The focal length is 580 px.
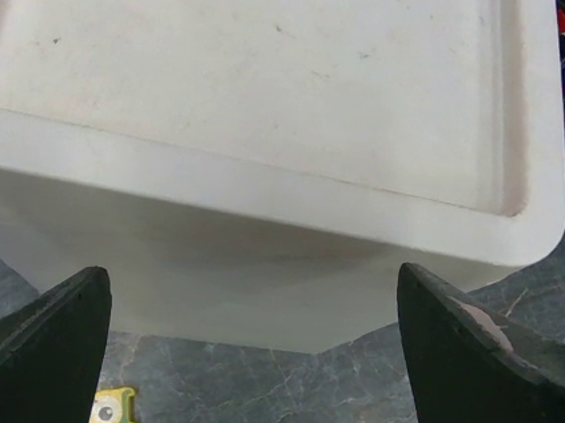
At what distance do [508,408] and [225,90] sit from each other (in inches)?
4.90

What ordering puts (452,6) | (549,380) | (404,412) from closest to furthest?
(549,380)
(452,6)
(404,412)

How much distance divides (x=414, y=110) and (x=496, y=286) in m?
0.288

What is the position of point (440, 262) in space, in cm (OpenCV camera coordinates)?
(4.3, 1.4, 16.2)

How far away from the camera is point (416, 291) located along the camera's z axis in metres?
0.132

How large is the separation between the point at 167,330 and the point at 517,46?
25.6 centimetres

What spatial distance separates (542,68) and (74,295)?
15.9 cm

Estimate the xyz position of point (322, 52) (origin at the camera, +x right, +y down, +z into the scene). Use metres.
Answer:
(0.013, -0.052, 0.187)

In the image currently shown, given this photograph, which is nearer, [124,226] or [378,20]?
[124,226]

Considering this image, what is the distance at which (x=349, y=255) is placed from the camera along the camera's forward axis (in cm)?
16.7

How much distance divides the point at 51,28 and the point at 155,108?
0.137 feet

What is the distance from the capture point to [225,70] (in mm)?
179

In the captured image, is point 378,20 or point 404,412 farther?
point 404,412

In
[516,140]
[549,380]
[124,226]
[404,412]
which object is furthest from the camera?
[404,412]

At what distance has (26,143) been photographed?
129mm

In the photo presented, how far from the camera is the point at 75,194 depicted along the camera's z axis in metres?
0.138

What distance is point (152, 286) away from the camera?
235mm

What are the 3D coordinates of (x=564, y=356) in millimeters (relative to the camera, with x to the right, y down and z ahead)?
(43, 22, 90)

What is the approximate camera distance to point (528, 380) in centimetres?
7.9

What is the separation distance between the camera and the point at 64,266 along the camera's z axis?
215 mm

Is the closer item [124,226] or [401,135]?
[124,226]

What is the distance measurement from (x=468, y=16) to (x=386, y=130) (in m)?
0.057

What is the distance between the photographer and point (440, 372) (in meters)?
0.115
